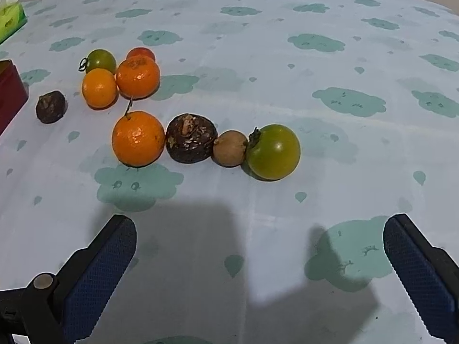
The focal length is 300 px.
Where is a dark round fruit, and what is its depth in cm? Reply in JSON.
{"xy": [191, 135], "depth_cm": 20.1}
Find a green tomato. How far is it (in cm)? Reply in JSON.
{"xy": [274, 153], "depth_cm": 18.3}
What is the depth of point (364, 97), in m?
0.276
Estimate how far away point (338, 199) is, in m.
0.190
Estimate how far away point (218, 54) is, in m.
0.330
